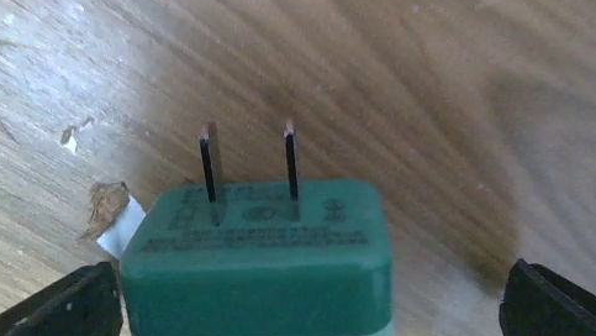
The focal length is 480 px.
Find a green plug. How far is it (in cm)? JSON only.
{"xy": [257, 283], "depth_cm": 6.9}
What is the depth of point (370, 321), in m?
0.070
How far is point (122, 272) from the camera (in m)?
0.071
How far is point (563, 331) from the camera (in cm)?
7.2
